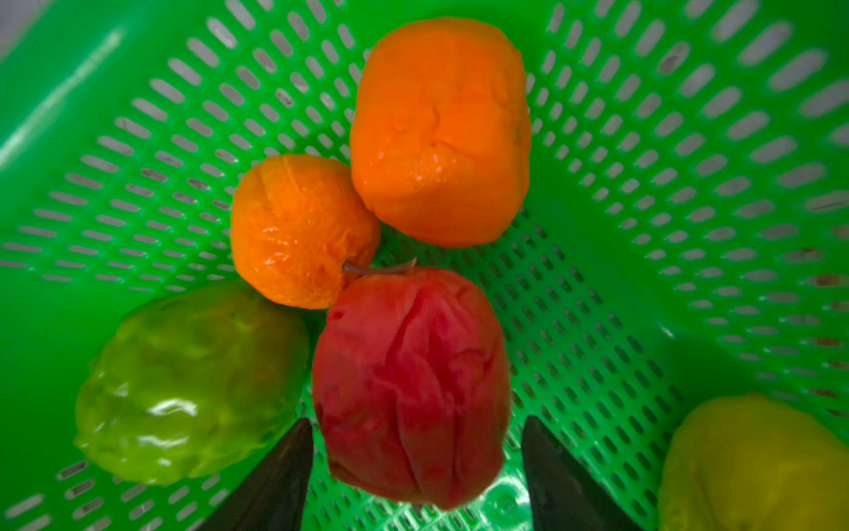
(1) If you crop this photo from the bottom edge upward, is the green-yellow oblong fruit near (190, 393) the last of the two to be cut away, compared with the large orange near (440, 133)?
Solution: no
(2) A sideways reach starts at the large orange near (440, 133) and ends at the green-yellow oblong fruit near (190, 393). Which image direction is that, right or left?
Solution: left
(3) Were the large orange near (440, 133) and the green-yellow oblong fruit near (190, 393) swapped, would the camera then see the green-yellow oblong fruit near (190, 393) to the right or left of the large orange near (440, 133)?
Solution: right
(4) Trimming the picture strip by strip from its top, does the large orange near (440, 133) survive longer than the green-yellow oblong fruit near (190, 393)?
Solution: no
